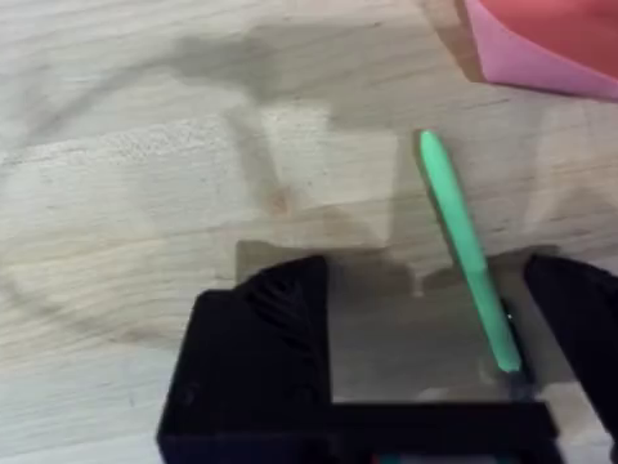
**Is the point at (551, 183) in excess of 19 inches from the lens?**
No

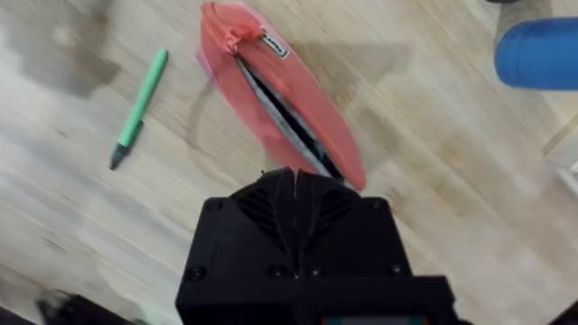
**Is the point at (507, 189) in excess of 9 inches from the lens?**
Yes

